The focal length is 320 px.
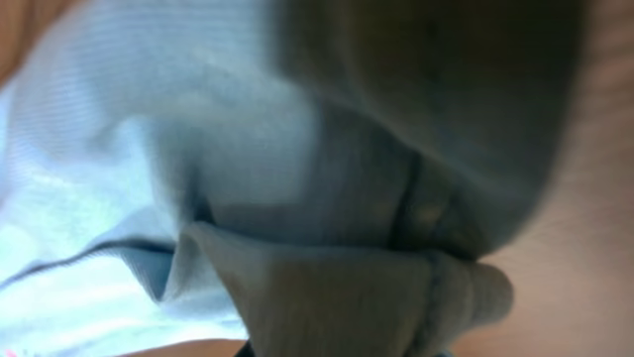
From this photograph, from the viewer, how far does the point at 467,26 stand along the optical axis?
6.3 cm

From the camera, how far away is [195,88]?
81 mm

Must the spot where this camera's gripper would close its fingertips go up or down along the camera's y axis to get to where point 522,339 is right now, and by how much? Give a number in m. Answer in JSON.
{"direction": "down", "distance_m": 0.040}

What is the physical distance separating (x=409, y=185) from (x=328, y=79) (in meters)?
0.037

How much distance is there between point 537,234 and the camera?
10.0cm

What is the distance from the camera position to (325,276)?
85 mm

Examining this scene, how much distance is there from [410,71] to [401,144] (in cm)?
1.9

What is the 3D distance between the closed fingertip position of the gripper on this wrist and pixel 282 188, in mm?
33

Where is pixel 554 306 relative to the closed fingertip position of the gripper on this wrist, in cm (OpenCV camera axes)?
(9.5, 1.6, 3.1)

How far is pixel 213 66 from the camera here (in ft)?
0.248

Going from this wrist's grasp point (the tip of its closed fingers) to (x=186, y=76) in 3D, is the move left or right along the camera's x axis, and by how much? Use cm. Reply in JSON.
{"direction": "left", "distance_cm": 3.1}

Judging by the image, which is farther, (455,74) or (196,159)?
(196,159)

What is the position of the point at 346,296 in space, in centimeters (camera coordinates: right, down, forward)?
(0.8, 3.0, 8.1)

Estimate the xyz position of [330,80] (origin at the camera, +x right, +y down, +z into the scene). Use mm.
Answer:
(4, -22, 74)

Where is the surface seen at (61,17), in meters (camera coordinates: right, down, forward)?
(-0.059, -0.037, 0.074)

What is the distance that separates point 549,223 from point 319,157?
2.86 inches

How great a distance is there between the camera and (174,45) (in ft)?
0.239

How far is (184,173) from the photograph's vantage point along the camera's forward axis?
100mm

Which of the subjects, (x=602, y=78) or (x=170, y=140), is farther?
(x=170, y=140)

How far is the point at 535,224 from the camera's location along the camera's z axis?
9.7cm

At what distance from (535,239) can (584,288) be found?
0.119 feet

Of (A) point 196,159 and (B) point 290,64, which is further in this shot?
(A) point 196,159

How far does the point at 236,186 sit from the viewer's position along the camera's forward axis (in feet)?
0.329

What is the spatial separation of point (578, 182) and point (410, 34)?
6.2cm

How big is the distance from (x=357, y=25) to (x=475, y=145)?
0.041 m
